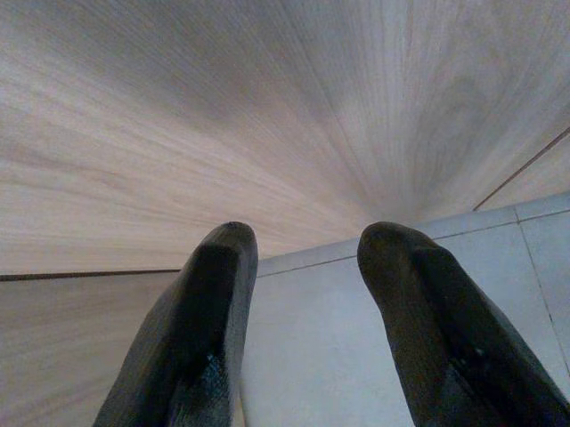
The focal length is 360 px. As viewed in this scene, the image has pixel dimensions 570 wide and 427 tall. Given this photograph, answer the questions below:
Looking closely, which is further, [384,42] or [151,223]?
[151,223]

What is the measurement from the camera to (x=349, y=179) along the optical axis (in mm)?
232

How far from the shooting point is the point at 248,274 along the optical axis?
85 mm

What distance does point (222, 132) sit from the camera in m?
0.12

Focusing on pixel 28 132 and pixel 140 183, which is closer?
pixel 28 132

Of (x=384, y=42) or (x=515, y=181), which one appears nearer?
(x=384, y=42)

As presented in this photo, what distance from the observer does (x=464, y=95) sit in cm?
14.6

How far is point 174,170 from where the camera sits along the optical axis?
0.490 feet

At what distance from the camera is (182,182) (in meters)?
0.17

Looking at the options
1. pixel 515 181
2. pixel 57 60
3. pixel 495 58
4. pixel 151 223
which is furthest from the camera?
pixel 515 181

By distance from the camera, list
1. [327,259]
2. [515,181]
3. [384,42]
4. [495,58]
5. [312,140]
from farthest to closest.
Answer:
1. [327,259]
2. [515,181]
3. [312,140]
4. [495,58]
5. [384,42]

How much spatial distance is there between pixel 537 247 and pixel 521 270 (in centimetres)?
4.5

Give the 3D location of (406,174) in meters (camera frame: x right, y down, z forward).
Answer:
(0.084, -0.027, 0.259)

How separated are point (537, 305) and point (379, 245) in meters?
0.64

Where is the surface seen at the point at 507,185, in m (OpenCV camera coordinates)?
(0.254, -0.032, 0.419)

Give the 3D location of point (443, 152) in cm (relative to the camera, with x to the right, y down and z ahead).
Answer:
(9.5, -3.7, 22.2)

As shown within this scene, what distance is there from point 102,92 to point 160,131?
2.5cm

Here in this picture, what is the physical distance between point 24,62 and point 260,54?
51 millimetres

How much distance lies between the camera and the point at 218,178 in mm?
171

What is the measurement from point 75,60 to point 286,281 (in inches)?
28.23

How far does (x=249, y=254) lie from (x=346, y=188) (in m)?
0.17

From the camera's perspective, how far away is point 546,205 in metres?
0.59

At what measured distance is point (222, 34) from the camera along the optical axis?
81mm
